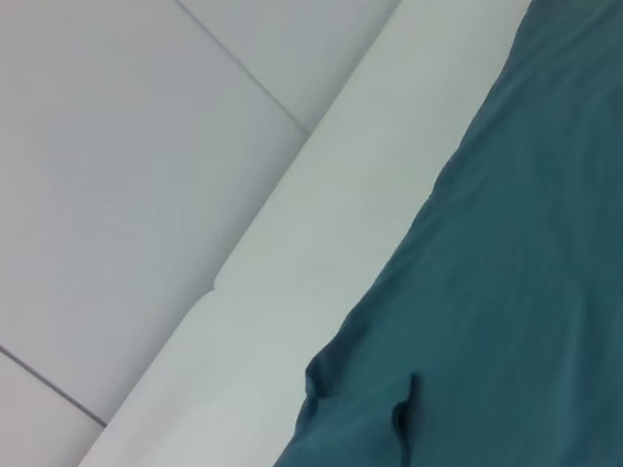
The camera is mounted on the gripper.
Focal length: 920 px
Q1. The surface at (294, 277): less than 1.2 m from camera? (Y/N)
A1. Y

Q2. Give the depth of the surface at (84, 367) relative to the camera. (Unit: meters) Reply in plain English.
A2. Measured from the camera, the surface at (84, 367) is 0.879 m away.

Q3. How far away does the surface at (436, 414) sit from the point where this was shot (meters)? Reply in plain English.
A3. The range from the camera to the surface at (436, 414) is 0.473 m.

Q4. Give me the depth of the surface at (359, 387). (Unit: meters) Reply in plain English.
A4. The camera is separated from the surface at (359, 387) by 0.550 m.

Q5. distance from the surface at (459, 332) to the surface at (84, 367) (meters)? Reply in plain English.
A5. Measured in 3D, the distance from the surface at (459, 332) to the surface at (84, 367) is 0.477 m.

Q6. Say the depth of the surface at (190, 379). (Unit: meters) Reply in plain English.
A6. The range from the camera to the surface at (190, 379) is 0.786 m.

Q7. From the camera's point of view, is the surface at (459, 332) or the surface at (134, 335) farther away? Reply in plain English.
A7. Of the surface at (134, 335) and the surface at (459, 332), the one with the larger depth is the surface at (134, 335).

